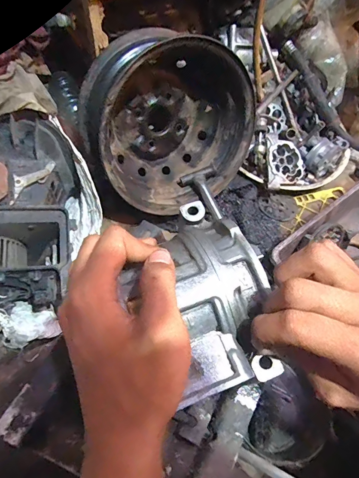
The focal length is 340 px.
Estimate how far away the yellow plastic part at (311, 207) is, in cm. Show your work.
Opposite edges: (285, 228), (341, 186)
Actual span ≈ 19.1 cm
Span in the image = √((341 - 285)² + (228 - 186)²) = 70 px
Distance = focal length × actual span / span in the image = 340 × 19.1 / 70 = 92.8 cm
